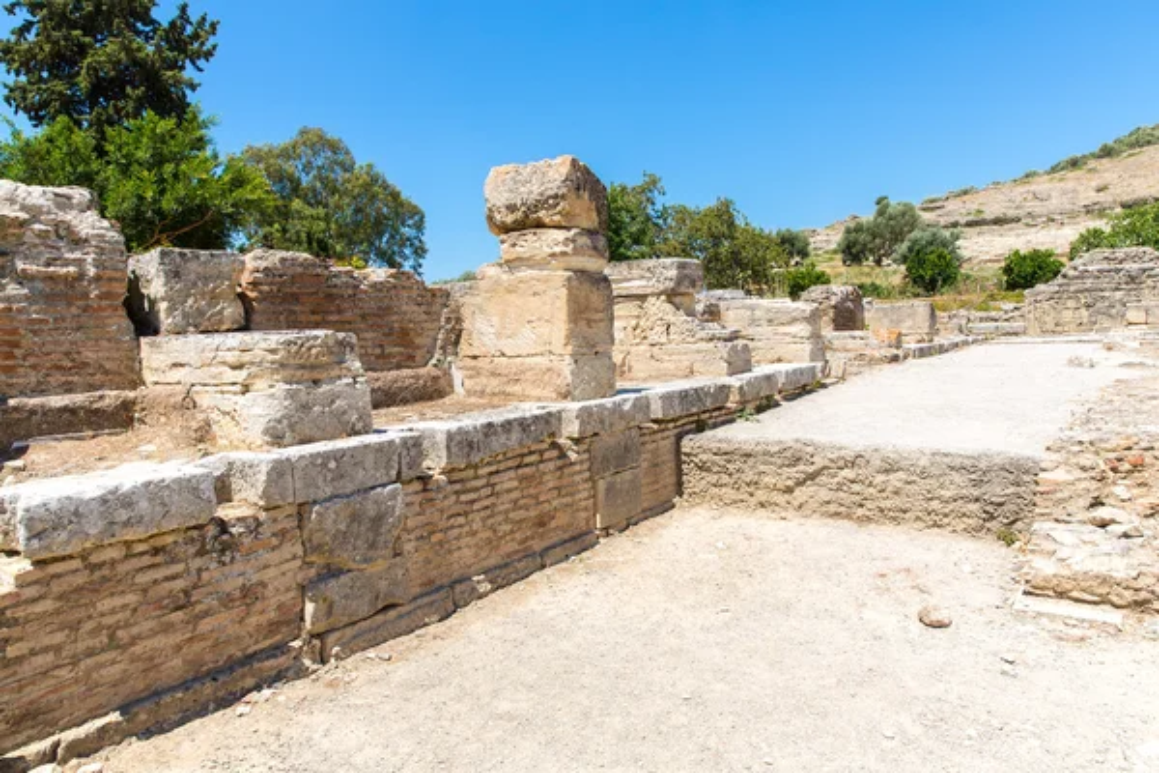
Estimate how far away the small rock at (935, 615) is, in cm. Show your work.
Opposite edges: (918, 612), (953, 623)
Actual size ≈ 19.4 cm
Apparent size = √((953 - 918)² + (623 - 612)²) = 37 px
Focal length ≈ 780 px
Depth = focal length × actual size / apparent size = 780 × 19.4 / 37 = 409.0 cm
